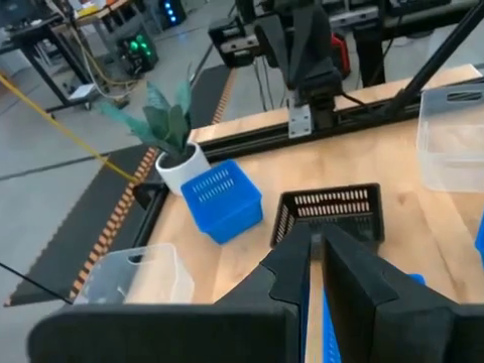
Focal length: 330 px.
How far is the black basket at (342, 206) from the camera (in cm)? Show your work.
True size ~ 16.0 cm
Opposite edges: (275, 227), (382, 216)
Size in the image = sqrt((382 - 275)**2 + (227 - 216)**2) = 108 px
Depth = focal length * true size / size in the image = 330 * 16.0 / 108 = 48.9 cm
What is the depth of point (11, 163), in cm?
331.8
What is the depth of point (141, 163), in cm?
258.0
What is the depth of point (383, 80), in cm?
86.7
